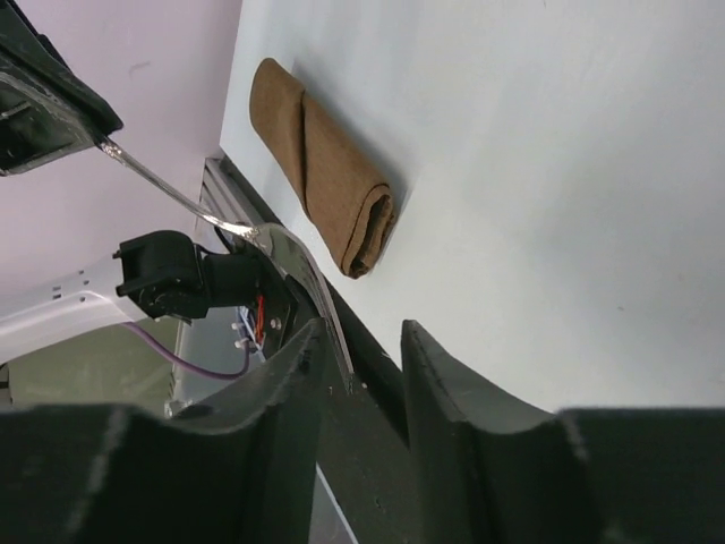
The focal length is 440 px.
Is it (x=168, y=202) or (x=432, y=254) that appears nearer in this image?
(x=432, y=254)

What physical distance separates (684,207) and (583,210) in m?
0.04

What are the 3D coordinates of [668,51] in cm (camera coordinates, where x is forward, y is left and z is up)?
(19.2, -13.2, 9.8)

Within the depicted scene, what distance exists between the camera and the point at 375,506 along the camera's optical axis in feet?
1.20

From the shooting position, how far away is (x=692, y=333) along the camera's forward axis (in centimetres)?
18.5

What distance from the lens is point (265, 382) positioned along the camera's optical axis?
0.09 metres

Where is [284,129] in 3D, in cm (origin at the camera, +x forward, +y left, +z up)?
(43.1, 8.1, 14.1)

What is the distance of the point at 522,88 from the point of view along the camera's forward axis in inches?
9.91

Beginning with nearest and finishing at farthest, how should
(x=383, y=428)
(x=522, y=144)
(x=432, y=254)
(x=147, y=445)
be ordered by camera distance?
(x=147, y=445) < (x=522, y=144) < (x=432, y=254) < (x=383, y=428)

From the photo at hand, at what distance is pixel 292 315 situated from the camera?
1.577 feet

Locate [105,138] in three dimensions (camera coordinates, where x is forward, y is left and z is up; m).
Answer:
(0.199, 0.119, 0.062)

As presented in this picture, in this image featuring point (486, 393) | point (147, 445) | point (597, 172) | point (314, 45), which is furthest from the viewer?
point (314, 45)

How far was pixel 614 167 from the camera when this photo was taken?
0.692ft

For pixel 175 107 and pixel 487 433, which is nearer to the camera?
pixel 487 433

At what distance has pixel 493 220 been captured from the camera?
27.0cm

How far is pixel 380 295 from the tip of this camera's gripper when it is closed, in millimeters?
213

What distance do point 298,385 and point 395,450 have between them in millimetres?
282

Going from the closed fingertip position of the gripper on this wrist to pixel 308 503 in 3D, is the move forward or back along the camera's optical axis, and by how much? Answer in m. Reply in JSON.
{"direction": "back", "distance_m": 0.056}

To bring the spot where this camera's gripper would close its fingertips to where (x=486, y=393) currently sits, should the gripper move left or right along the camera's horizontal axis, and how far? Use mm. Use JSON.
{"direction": "right", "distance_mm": 23}

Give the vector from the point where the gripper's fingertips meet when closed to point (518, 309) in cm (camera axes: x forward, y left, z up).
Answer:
(10.7, -8.8, -0.3)

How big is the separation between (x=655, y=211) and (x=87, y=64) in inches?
27.55

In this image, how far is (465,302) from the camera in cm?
28.9

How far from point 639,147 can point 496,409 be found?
0.18 m

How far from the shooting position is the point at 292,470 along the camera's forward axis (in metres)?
0.07

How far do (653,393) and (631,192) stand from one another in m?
0.09

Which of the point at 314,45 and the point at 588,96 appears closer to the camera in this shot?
the point at 588,96

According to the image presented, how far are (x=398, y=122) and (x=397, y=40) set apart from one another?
6.4cm
